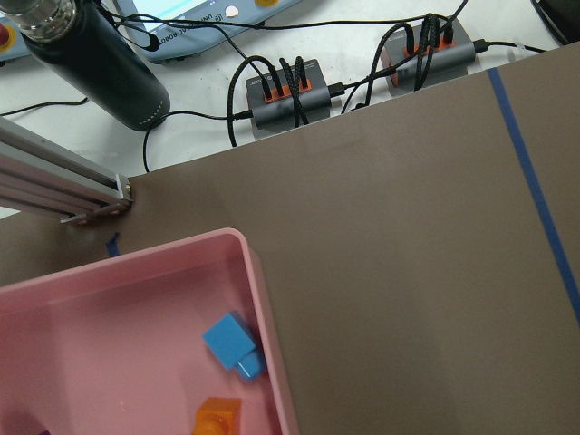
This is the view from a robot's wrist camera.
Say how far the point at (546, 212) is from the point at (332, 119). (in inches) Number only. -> 8.5
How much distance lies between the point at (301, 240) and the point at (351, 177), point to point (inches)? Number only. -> 3.1
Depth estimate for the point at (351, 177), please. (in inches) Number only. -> 15.9
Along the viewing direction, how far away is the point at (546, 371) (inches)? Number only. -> 14.2
